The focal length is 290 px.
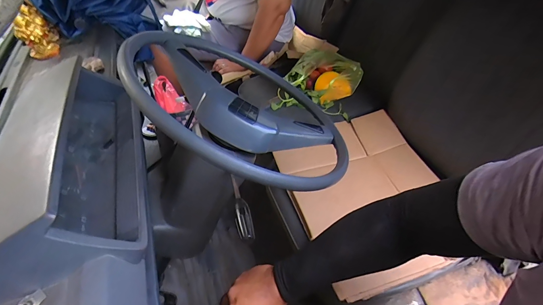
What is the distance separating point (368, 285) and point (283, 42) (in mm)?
1060

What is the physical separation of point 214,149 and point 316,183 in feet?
0.470

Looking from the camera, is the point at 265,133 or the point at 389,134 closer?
the point at 265,133

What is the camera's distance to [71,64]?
49.3cm

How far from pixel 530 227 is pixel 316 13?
1.179 metres

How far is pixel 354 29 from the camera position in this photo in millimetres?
1159

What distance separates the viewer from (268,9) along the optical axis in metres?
1.006

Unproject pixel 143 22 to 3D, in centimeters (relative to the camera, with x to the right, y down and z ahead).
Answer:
(-36.2, -37.1, 82.5)

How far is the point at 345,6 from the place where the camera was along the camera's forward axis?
1098mm

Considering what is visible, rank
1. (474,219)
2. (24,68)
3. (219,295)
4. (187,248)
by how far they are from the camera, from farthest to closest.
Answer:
(219,295)
(24,68)
(187,248)
(474,219)

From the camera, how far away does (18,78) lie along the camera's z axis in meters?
0.626

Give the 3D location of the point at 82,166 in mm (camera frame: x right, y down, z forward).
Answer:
(-305, 23, 471)

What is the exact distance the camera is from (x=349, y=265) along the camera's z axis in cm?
43.2

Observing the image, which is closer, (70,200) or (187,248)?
(70,200)

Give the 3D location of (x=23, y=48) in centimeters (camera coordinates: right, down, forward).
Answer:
(-60.6, -25.4, 71.7)

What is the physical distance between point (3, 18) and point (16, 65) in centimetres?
77.2

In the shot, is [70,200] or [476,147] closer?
[70,200]

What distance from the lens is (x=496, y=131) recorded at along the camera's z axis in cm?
64.3

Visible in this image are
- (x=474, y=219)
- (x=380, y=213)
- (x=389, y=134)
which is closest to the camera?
(x=474, y=219)

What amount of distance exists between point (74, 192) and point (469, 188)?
0.529 metres

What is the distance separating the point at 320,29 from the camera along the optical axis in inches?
47.94

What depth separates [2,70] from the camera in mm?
669

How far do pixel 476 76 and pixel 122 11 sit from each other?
36.79 inches
